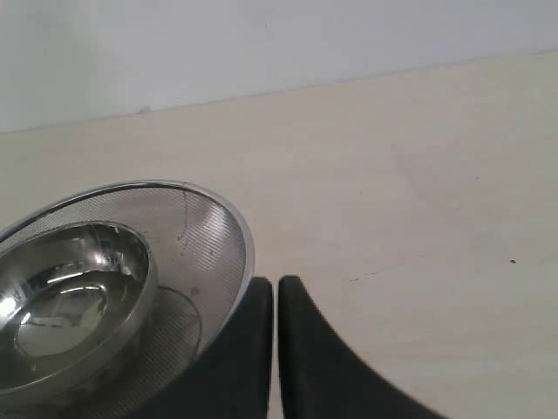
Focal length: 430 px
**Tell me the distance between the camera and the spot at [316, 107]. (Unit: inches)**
23.9

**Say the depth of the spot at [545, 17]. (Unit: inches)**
24.2

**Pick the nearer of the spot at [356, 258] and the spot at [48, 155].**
spot at [356, 258]

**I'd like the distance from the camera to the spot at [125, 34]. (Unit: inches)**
24.3

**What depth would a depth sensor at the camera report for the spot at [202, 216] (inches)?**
13.9

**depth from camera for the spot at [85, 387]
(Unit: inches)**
10.0

